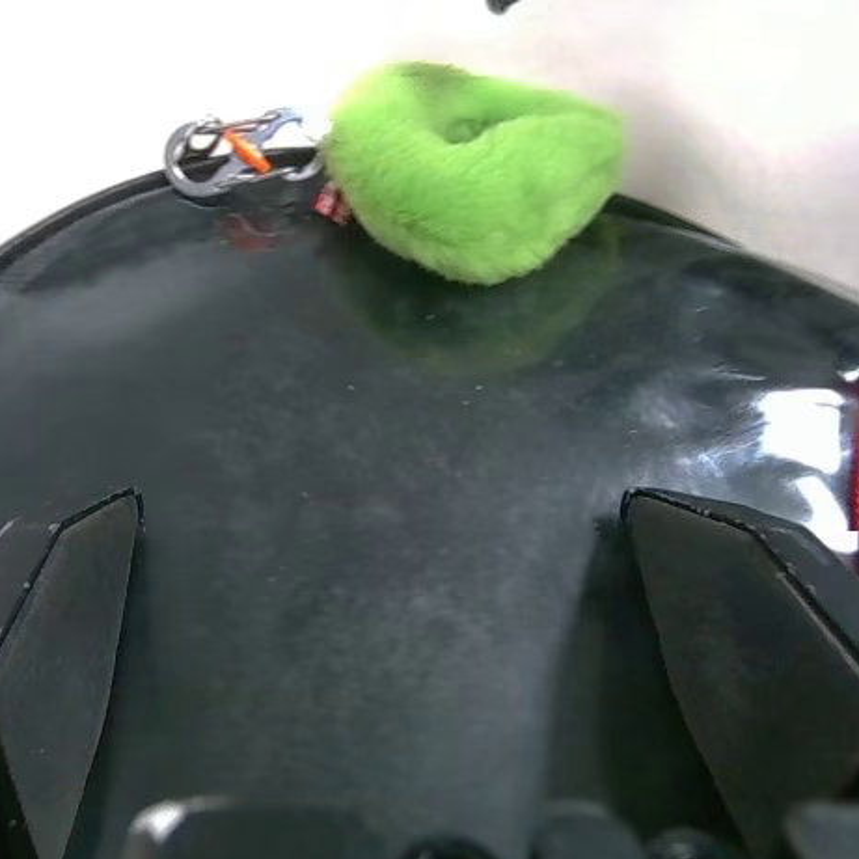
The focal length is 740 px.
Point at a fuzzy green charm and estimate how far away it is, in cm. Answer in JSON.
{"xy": [470, 172], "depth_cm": 11.8}
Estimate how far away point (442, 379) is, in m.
0.126
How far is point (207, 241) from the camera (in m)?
0.150
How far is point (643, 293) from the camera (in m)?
0.133
